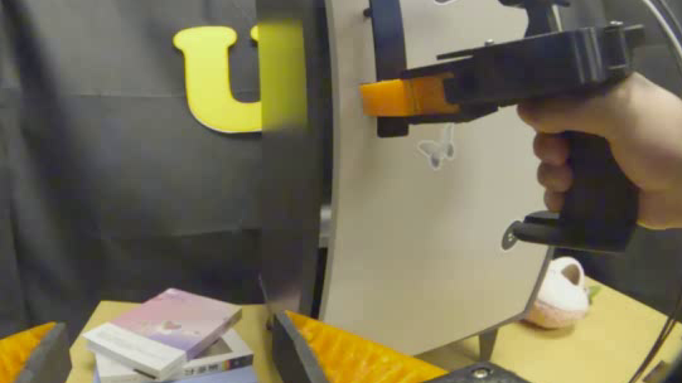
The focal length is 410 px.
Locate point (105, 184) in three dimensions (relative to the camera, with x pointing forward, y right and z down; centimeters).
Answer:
(87.0, -57.3, -0.5)

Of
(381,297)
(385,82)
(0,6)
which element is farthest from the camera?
(0,6)

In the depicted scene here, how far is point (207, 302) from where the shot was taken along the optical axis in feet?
2.46

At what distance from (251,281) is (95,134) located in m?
0.61

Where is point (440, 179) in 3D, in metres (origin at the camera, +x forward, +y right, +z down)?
(0.442, 0.112, -0.010)

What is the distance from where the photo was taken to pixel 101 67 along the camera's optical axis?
2.744ft

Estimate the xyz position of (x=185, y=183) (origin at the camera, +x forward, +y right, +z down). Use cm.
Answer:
(95.5, -38.5, -1.9)

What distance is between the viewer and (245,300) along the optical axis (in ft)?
3.51

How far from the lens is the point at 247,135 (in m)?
1.01

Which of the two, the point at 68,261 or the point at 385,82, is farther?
the point at 68,261

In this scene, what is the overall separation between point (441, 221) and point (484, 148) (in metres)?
0.10

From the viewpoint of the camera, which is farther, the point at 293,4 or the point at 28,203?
the point at 28,203

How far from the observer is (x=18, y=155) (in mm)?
758

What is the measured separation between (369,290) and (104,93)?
83.6 cm

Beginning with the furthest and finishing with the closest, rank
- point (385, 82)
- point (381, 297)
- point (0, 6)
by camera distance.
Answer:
point (0, 6) > point (381, 297) > point (385, 82)

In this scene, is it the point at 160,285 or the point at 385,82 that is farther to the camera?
the point at 160,285

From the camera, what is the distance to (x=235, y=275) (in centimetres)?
104.2

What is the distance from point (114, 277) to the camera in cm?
92.7

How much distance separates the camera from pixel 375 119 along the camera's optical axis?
394mm

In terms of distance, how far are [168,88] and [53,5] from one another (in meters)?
0.43

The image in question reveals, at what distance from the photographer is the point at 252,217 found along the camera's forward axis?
3.378 feet

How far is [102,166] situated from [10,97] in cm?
33.0

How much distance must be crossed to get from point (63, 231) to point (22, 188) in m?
0.17
